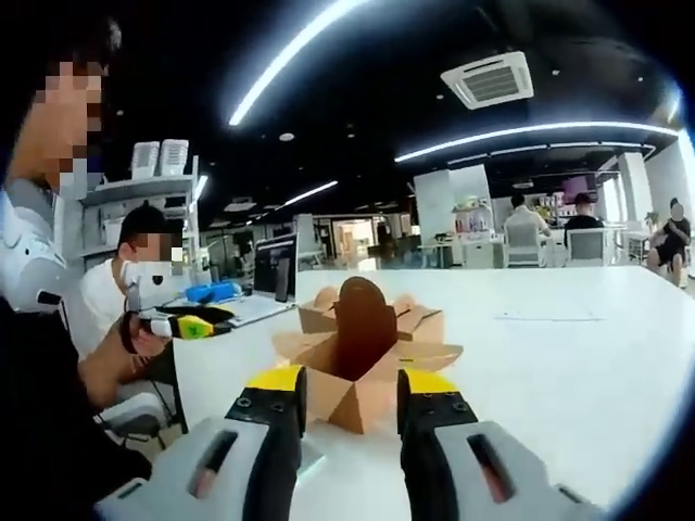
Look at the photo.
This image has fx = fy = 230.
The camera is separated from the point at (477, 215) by 341 centimetres.
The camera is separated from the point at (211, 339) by 52 centimetres.
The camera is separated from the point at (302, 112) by 242 centimetres.
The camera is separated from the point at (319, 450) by 18 centimetres.
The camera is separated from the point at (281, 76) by 168 centimetres.
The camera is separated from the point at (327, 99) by 221 centimetres.
